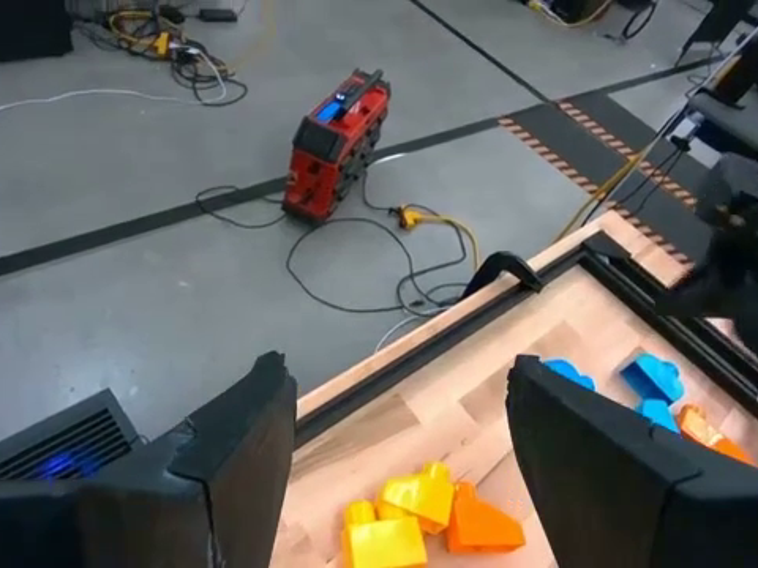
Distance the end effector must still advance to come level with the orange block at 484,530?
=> About 254 millimetres
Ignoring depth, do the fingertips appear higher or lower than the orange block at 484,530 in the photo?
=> Higher
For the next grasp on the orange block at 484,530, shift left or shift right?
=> Right
